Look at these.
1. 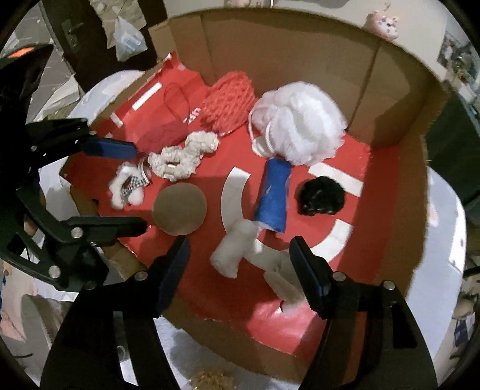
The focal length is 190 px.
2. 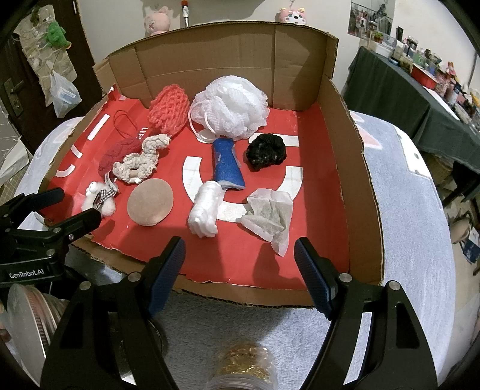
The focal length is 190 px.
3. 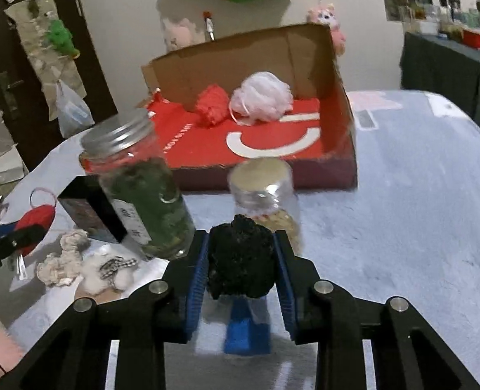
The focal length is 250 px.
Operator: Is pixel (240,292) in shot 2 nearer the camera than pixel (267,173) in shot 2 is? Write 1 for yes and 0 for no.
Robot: 1
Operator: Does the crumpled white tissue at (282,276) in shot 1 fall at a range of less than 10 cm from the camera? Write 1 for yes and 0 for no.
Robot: 0
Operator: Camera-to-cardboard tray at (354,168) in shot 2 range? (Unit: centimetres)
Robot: It's about 12.7 cm away.
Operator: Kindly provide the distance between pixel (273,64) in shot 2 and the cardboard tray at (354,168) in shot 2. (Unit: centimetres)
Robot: Just about 18.0 cm.
